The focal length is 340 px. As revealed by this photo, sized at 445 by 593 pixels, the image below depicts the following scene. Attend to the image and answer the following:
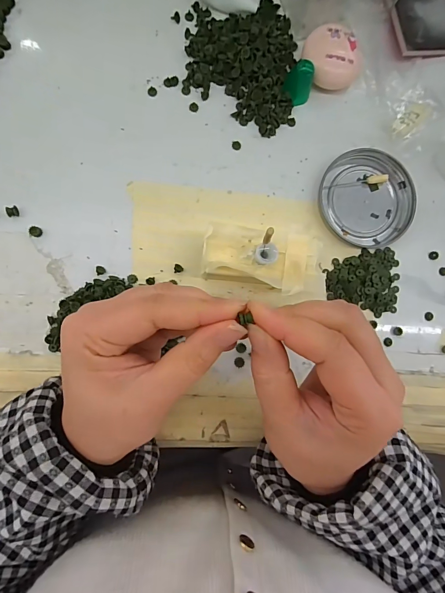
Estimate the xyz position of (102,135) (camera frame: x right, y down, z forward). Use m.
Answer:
(-0.093, -0.125, 0.262)

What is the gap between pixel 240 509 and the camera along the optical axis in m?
0.24

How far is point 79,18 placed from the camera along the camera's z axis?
10.51 inches

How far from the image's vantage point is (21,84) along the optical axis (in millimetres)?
258

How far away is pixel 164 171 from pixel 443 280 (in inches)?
9.74

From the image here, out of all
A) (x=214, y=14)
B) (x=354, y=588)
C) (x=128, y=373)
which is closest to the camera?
(x=128, y=373)

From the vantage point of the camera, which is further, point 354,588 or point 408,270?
point 408,270

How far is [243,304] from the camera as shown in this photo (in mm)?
163

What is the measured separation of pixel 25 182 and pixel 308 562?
0.33 metres

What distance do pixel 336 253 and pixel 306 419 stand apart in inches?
5.95

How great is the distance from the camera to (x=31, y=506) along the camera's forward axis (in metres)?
0.18

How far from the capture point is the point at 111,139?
0.26 m

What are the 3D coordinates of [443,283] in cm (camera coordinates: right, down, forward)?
(18.5, -1.1, 28.5)

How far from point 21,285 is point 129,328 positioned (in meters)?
0.14

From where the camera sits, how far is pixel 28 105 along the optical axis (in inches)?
10.16

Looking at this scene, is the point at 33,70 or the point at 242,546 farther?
the point at 33,70

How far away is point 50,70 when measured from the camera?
0.26 metres

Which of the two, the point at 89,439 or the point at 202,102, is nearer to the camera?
the point at 89,439

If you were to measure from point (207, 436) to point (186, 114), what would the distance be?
253 mm

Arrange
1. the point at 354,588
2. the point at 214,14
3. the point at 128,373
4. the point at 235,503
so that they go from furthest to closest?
1. the point at 214,14
2. the point at 235,503
3. the point at 354,588
4. the point at 128,373

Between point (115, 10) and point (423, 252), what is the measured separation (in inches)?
12.54

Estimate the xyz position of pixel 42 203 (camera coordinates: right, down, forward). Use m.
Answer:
(-0.136, -0.070, 0.255)

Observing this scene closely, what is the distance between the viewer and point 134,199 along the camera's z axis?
26.1 centimetres
